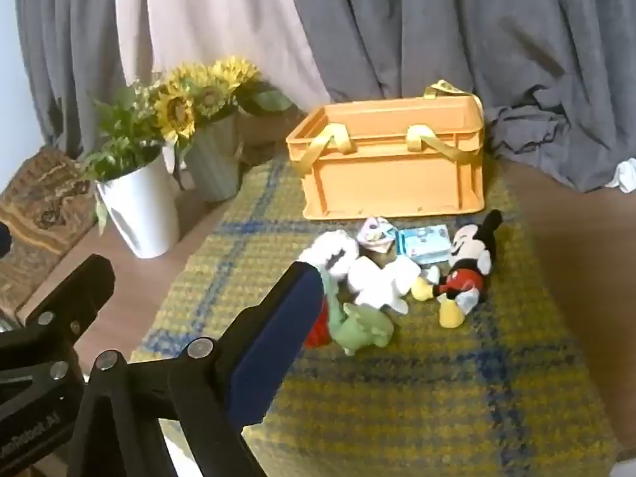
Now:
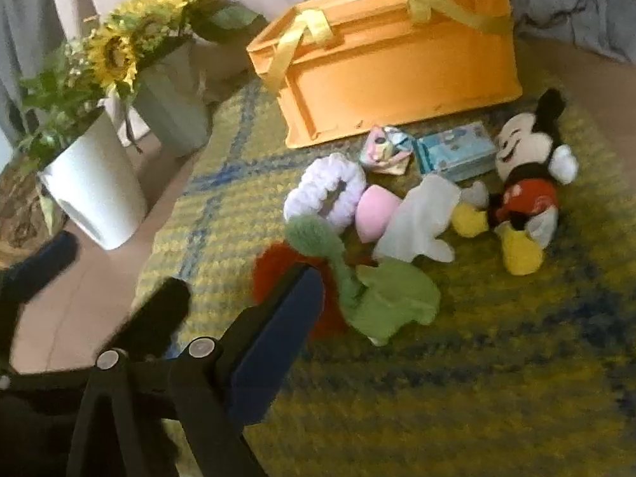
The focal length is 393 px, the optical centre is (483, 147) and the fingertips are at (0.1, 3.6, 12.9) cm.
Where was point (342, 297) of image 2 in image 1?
[331, 321]
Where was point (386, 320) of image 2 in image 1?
[357, 338]
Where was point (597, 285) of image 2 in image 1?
[496, 342]
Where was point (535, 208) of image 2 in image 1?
[463, 287]
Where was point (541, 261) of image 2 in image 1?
[462, 321]
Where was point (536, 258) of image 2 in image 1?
[459, 318]
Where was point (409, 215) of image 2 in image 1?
[384, 280]
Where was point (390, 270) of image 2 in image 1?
[365, 309]
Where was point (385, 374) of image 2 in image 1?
[349, 372]
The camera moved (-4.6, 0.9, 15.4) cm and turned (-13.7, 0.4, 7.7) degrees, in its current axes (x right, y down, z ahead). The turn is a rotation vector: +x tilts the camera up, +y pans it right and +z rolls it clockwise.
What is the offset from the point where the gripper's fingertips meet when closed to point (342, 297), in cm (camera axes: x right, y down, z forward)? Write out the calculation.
In image 1: (331, 321)
Lens distortion: too large to triangulate
Estimated depth ~ 22.8 cm
Right of the camera ~ -9.0 cm
Down from the camera ~ 9.7 cm
From the fingertips = (right, down, depth) - fingertips = (-9.0, 9.7, 22.8) - (0.1, 3.6, 12.9) = (-9.1, 6.1, 9.9) cm
Is that point where the fingertips would close? no
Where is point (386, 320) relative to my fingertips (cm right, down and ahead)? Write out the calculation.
In image 1: (357, 338)
Lens distortion: too large to triangulate
Estimated depth ~ 22.8 cm
Right of the camera ~ -6.2 cm
Down from the camera ~ 11.0 cm
From the fingertips = (right, down, depth) - fingertips = (-6.2, 11.0, 22.8) - (0.1, 3.6, 12.9) = (-6.3, 7.4, 9.9) cm
Is that point where the fingertips would close? no
